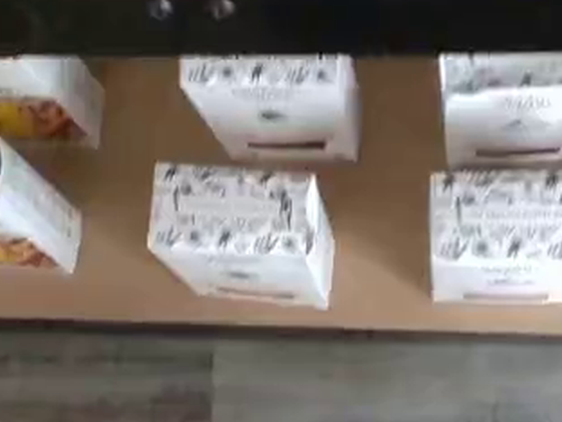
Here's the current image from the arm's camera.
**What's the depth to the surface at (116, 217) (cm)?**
101.3 cm

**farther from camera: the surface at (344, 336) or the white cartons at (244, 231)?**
the surface at (344, 336)

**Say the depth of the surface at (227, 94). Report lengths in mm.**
858 mm

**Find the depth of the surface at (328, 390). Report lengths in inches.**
39.7 in

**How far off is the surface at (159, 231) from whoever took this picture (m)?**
0.807 m

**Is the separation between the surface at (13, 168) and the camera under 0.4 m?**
no

